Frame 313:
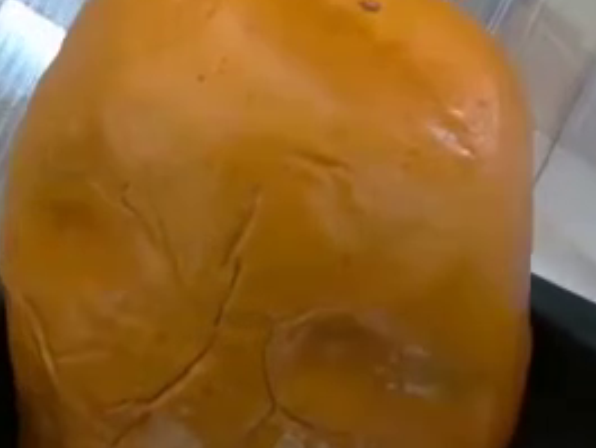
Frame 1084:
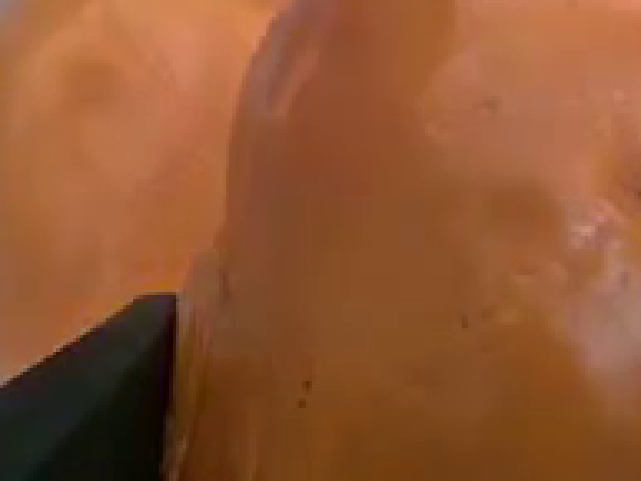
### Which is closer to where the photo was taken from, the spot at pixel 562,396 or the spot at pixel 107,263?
the spot at pixel 562,396

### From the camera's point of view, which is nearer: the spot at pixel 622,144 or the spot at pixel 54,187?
the spot at pixel 622,144

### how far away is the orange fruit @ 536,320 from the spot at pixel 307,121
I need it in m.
0.025 metres

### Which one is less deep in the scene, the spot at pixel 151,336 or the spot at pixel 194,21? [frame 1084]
the spot at pixel 151,336

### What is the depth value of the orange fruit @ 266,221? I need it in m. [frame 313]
0.069 metres

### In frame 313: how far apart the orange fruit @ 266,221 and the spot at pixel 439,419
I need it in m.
0.027 metres

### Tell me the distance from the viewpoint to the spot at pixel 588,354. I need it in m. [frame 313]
0.081 metres

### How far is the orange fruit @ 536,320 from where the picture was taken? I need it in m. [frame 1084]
0.075 metres

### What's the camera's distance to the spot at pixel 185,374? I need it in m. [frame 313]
0.070 metres

